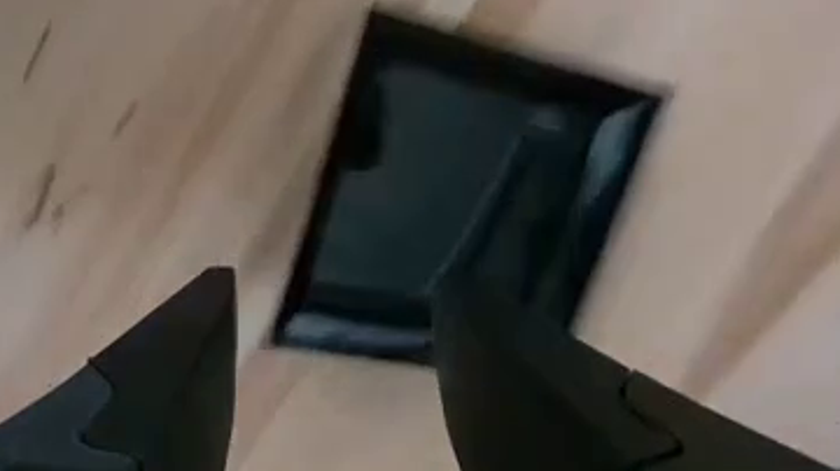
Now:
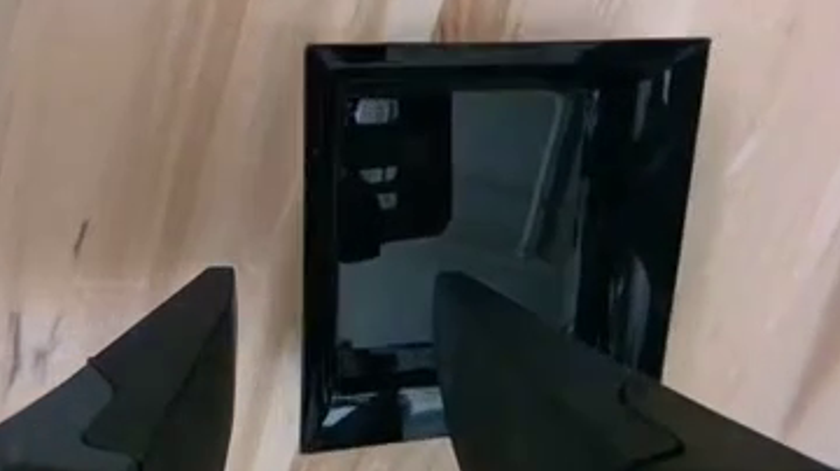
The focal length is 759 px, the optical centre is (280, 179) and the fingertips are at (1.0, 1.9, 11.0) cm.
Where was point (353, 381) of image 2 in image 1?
[325, 305]
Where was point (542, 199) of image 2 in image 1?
[497, 189]
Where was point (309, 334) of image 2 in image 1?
[299, 260]
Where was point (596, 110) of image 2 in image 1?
[565, 127]
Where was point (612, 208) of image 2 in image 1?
[554, 216]
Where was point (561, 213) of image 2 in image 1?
[515, 202]
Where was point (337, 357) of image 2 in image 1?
[312, 282]
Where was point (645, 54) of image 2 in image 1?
[612, 95]
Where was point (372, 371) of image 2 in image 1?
[343, 302]
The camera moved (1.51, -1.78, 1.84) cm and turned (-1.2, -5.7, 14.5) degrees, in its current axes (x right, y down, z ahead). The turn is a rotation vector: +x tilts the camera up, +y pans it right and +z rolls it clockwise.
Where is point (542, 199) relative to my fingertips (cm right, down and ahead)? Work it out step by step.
Same point in image 1: (497, 189)
Lens distortion: small
With the camera's turn undone = (497, 189) rotated by (1.2, 5.7, -14.5) degrees = (574, 107)
Disparity in y = 107 - 199 = -92 px
Pixels from centre = 107 - 179 = -72 px
Depth = (focal length * move down - pixels from centre * move ahead) / disparity = (759 * (-1.78) - (-72) * 1.84) / (-92) = (-1351.02 - (-132.48)) / (-92) = -1218.54 / (-92) = 13.2 cm
Right of the camera = (x - centre x) * depth / focal length = (542 - 280) * 13.2 / 759 = 4.6 cm
Down from the camera = (y - centre y) * depth / focal length = (199 - 179) * 13.2 / 759 = 0.3 cm
From the fingertips = (right, down, depth) - fingertips = (4.6, 0.3, 13.2) - (1.0, 1.9, 11.0) = (3.6, -1.6, 2.2) cm
Is that point where the fingertips would close? no
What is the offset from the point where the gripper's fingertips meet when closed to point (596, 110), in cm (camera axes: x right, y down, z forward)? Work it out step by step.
Same point in image 1: (565, 127)
Lens distortion: small
With the camera's turn undone = (565, 127) rotated by (1.2, 5.7, -14.5) degrees = (629, 26)
Disparity in y = 26 - 110 = -84 px
Pixels from centre = 26 - 179 = -153 px
Depth = (focal length * move down - pixels from centre * move ahead) / disparity = (759 * (-1.78) - (-153) * 1.84) / (-84) = (-1351.02 - (-281.52)) / (-84) = -1069.5 / (-84) = 12.7 cm
Right of the camera = (x - centre x) * depth / focal length = (596 - 280) * 12.7 / 759 = 5.3 cm
Down from the camera = (y - centre y) * depth / focal length = (110 - 179) * 12.7 / 759 = -1.2 cm
From the fingertips = (right, down, depth) - fingertips = (5.3, -1.2, 12.7) - (1.0, 1.9, 11.0) = (4.3, -3.1, 1.7) cm
Is that point where the fingertips would close? no
